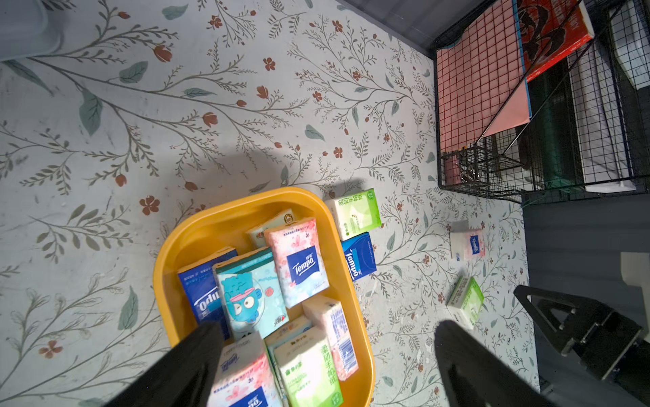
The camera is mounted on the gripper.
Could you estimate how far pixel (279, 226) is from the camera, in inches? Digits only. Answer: 9.1
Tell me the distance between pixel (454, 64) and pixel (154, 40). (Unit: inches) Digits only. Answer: 18.8
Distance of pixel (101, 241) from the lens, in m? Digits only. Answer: 0.199
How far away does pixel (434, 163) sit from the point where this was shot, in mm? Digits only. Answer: 445
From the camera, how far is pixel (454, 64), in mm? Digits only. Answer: 437
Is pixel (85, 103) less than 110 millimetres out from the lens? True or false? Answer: False
